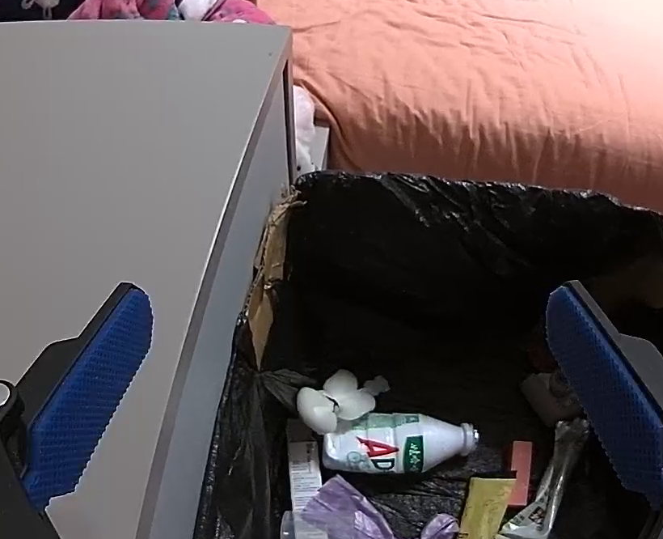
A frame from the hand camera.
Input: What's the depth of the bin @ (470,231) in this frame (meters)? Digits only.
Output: 0.381
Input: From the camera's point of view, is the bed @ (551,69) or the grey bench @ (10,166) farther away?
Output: bed
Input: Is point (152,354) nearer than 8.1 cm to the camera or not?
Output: no
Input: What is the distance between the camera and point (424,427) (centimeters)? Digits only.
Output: 43.3
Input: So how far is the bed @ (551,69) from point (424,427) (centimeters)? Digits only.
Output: 69.4
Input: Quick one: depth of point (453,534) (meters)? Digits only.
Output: 0.394
